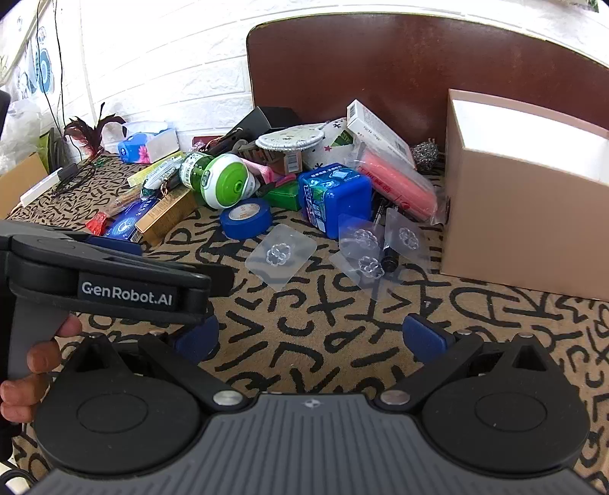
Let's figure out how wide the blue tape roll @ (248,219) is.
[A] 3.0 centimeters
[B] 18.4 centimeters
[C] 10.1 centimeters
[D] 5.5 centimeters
[D]
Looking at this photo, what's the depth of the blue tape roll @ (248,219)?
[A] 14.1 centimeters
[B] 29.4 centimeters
[B]
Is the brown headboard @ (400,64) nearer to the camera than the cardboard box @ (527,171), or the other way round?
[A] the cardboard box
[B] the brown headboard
[A]
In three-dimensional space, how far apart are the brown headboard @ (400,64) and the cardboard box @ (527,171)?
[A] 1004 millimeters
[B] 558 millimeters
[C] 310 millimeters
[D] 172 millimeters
[C]
